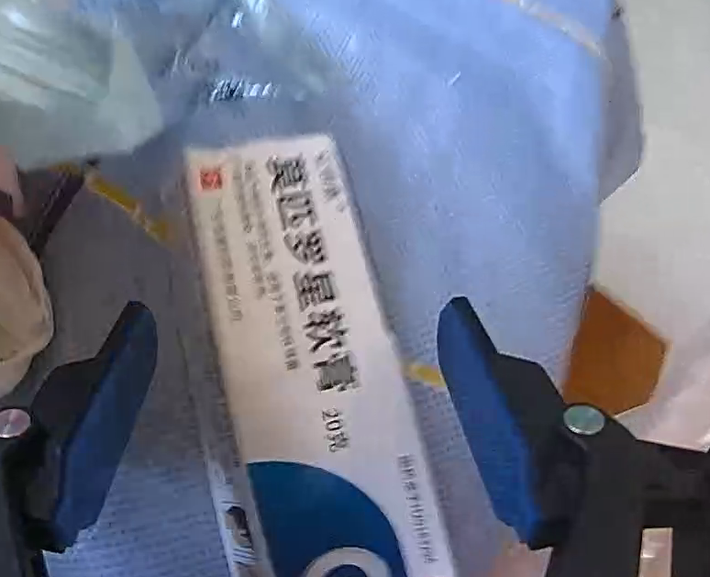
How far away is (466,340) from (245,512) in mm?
64

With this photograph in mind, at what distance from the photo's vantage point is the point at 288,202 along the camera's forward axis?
5.22 inches

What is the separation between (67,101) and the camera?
2.28 inches

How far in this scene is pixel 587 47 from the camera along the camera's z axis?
20.4 cm

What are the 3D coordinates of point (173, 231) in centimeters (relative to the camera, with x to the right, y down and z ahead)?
(-4.8, -1.4, 14.5)

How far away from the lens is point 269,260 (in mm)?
128

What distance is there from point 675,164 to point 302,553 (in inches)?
36.66

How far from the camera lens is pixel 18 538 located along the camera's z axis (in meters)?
0.055

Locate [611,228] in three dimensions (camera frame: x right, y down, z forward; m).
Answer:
(0.365, -0.069, 0.744)

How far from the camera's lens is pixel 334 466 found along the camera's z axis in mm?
119

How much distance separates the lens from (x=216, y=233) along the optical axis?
0.415 ft

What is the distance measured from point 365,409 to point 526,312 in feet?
0.210

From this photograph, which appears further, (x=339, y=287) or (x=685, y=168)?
(x=685, y=168)

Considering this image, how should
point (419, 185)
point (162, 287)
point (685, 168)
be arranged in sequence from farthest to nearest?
point (685, 168)
point (419, 185)
point (162, 287)

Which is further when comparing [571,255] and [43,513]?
[571,255]

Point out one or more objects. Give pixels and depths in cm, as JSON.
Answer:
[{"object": "white-and-blue ointment box", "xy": [326, 398], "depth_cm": 12.3}]

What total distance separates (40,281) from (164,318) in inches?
1.35

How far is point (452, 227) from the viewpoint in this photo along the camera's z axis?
16.5 centimetres
